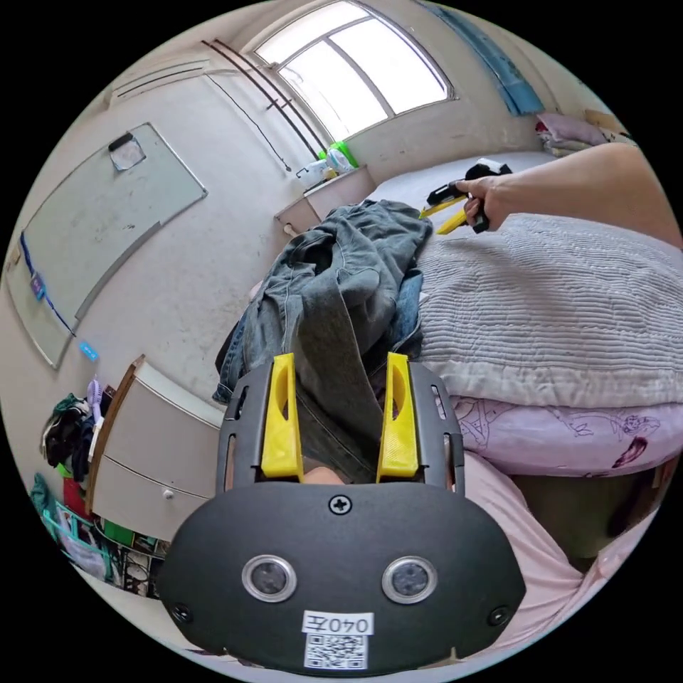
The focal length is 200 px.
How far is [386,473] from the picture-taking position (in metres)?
0.062

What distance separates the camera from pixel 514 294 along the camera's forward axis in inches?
10.39

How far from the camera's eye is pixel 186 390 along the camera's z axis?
39.98 inches

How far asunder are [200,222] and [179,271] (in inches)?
14.13

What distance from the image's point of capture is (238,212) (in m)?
1.143

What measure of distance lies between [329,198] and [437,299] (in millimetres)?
1556

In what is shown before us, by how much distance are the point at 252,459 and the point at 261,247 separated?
5.354 feet

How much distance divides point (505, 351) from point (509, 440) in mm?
120

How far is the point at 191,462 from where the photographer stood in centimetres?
57.4

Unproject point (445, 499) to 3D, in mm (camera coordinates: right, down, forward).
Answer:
(30, 45, 45)

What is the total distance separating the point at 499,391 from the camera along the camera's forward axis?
0.220m

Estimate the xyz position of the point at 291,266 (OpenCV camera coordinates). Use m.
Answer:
(-0.126, -0.191, 0.438)

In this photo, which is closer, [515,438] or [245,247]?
[515,438]

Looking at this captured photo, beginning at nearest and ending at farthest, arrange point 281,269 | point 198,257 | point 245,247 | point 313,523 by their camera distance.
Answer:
point 313,523 < point 281,269 < point 198,257 < point 245,247

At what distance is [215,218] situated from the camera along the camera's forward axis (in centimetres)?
102.5

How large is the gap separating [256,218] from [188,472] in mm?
1649

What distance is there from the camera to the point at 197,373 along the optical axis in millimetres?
1077

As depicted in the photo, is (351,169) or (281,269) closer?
(281,269)

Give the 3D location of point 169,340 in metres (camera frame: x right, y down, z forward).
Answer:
(-1.051, -0.044, 0.926)

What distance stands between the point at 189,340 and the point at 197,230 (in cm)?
71.2

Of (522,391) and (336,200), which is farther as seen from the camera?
(336,200)

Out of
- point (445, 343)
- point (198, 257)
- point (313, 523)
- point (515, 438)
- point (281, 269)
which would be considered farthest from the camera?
point (198, 257)

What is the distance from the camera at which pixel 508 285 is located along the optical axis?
0.933ft
